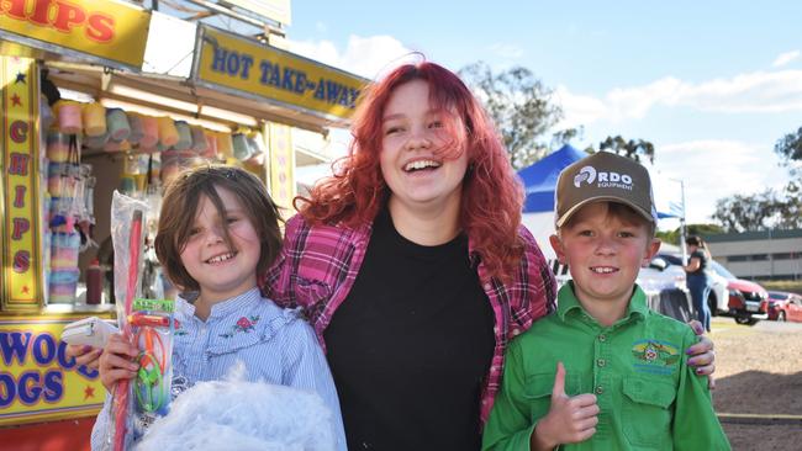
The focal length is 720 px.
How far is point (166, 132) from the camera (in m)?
6.164
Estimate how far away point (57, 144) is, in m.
5.367
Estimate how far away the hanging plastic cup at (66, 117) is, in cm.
535.9
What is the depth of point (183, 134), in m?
6.363
